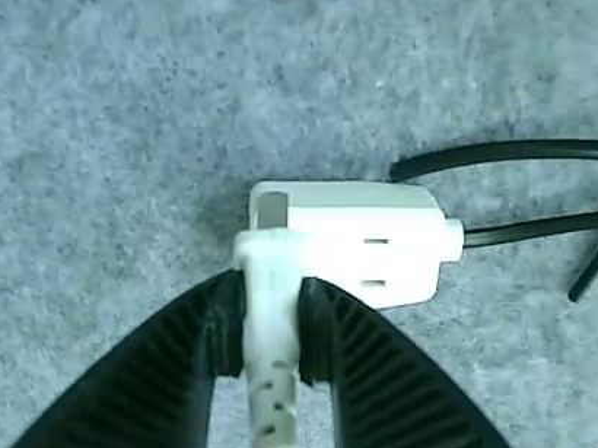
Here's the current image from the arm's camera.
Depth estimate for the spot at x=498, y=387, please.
~211 mm
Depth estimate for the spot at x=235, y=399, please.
~213 mm
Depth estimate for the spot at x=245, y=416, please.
~216 mm
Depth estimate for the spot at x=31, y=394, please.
~212 mm
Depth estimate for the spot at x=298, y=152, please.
~178 mm
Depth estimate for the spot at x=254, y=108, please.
~173 mm
